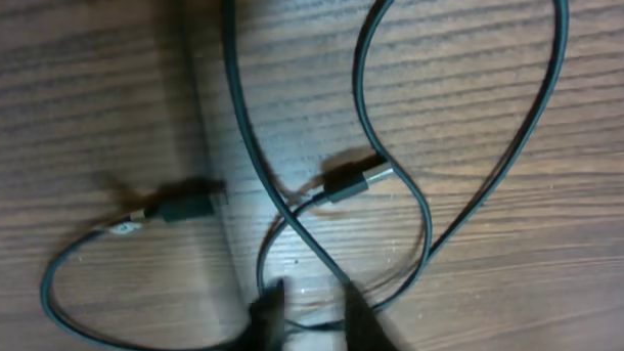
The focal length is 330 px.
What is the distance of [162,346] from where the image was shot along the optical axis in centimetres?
21.2

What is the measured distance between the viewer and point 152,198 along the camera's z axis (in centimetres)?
14.2

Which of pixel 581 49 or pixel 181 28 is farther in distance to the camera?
pixel 581 49

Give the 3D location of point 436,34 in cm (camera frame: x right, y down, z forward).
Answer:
(4.4, -5.0, 11.7)

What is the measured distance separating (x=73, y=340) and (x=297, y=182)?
16.9 centimetres

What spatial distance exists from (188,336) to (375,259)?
12.7 cm

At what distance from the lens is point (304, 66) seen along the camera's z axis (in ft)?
0.386

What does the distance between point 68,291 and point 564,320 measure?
0.365m

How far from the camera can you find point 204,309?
0.194 m

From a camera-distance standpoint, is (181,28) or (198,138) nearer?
(181,28)

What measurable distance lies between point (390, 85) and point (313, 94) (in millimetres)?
30

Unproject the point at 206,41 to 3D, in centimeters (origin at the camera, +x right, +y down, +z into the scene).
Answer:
(-3.4, -4.4, 10.8)

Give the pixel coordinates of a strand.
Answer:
[327, 326]

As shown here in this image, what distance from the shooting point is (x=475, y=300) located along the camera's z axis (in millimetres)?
235

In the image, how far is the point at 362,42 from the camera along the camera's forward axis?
0.378ft

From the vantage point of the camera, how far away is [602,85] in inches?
5.51

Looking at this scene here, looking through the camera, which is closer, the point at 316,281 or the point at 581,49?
the point at 581,49

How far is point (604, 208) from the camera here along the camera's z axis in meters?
0.192
